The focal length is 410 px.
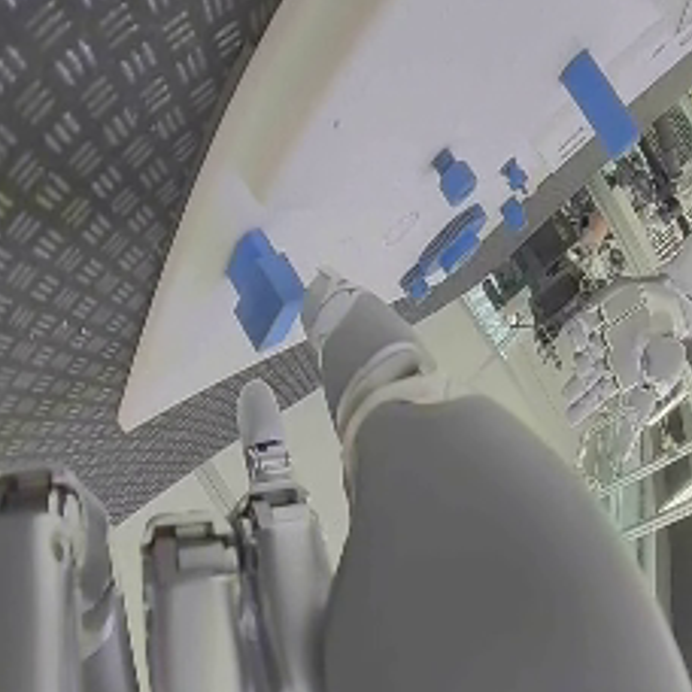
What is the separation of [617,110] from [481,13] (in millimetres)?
91

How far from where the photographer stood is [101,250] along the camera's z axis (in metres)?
0.098

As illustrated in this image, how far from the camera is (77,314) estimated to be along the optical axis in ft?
0.346

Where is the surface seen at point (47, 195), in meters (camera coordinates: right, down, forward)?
(-0.062, -0.028, 0.074)

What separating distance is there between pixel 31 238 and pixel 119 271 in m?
0.032

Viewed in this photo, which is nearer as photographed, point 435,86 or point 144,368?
point 435,86

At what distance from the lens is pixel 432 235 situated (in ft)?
0.950

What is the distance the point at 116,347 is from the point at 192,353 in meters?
0.041

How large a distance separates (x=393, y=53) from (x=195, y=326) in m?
0.105

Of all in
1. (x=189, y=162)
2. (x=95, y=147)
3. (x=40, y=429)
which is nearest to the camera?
(x=95, y=147)

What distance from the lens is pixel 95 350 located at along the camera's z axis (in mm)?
124

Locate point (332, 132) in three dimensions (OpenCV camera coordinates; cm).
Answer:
(-0.4, -4.4, 10.2)

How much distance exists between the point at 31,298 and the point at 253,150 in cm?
6.2

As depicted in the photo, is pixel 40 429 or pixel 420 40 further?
pixel 40 429

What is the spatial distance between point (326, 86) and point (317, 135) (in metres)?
0.013

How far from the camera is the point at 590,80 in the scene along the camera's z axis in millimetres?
146

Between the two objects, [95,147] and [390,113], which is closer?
[95,147]

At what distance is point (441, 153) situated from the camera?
0.152 meters

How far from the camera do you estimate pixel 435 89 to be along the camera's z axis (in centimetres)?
11.3

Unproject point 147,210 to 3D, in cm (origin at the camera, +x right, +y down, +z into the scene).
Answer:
(-5.1, -3.0, 10.1)

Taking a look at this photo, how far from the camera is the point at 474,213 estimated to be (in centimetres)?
29.8

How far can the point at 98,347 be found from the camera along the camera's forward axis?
124 mm

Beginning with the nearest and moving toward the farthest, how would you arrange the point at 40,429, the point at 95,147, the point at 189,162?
the point at 95,147 < the point at 189,162 < the point at 40,429
